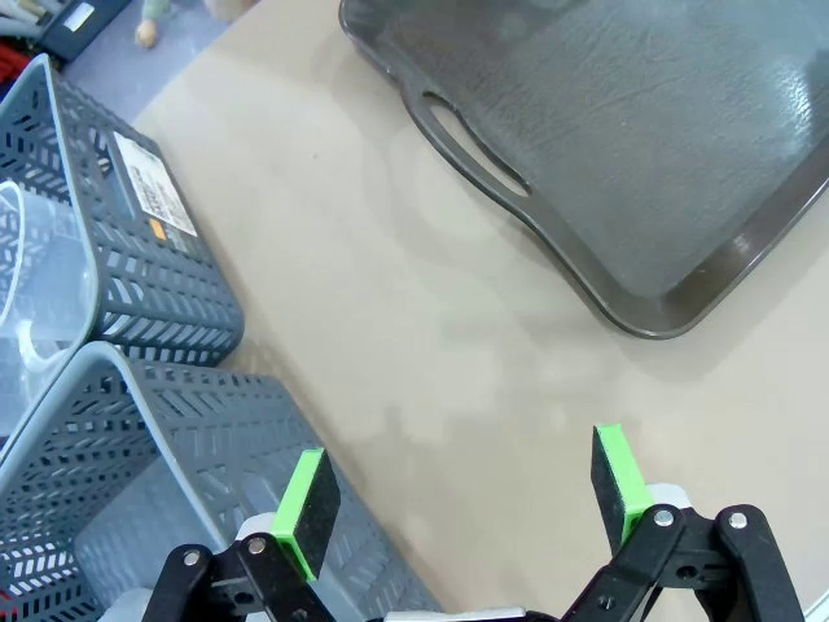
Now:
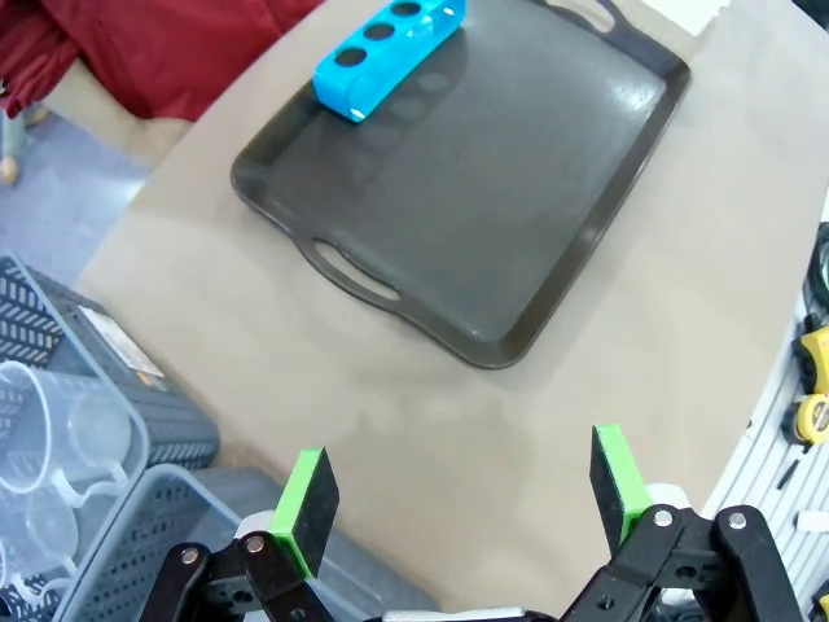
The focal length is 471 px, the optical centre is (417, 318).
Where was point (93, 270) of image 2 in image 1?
[160, 105]
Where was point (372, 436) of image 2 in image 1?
[441, 381]
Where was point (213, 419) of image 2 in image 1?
[242, 304]
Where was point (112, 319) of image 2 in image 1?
[159, 159]
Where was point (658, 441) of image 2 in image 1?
[809, 500]
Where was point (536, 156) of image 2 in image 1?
[745, 68]
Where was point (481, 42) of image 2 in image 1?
out of view
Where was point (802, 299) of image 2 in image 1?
out of view
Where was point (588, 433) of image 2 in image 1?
[734, 464]
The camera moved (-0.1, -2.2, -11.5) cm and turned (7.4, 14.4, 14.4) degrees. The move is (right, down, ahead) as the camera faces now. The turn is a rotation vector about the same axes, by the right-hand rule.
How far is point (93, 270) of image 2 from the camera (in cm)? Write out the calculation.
Same point in image 1: (160, 105)
Lens distortion: too large to triangulate
Estimated depth ≈ 38.6 cm
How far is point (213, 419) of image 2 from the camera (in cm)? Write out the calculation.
Same point in image 1: (242, 304)
Lens distortion: too large to triangulate
Estimated depth ≈ 35.7 cm
